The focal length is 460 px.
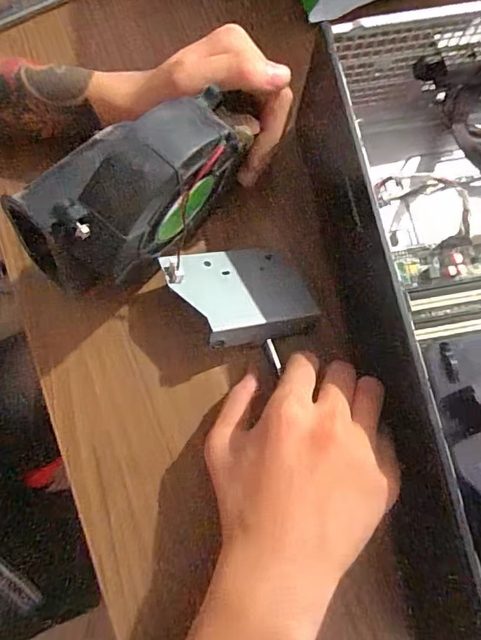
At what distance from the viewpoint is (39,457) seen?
1.668ft

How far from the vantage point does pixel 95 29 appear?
0.399 m

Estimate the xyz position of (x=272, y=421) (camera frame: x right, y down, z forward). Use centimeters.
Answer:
(1.6, 5.1, 23.8)

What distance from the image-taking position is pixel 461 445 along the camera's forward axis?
24.1 cm

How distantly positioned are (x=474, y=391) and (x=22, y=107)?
1.099 feet

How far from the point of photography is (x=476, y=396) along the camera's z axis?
0.810 feet

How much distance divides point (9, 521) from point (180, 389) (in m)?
0.312

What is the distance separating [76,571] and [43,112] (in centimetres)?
44.4

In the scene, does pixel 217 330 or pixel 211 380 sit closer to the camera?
pixel 217 330

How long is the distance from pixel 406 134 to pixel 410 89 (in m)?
0.033

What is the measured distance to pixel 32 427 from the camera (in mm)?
513

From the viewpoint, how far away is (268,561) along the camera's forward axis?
0.742 feet

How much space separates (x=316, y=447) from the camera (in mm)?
232

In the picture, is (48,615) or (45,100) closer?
(45,100)

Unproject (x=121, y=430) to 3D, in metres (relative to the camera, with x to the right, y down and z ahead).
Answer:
(-0.078, 0.072, 0.305)

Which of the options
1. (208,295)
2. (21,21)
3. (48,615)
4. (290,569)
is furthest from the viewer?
(48,615)

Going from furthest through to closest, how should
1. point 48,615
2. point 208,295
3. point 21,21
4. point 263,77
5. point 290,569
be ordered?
point 48,615, point 21,21, point 208,295, point 263,77, point 290,569

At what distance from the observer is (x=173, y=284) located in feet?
0.953

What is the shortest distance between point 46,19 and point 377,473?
0.439 m

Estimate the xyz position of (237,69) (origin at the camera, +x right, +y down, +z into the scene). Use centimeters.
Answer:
(-0.2, -13.7, 24.3)

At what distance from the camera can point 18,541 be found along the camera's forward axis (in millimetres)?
487

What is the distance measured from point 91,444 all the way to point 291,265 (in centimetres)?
18.1

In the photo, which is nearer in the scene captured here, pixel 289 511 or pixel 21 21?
pixel 289 511
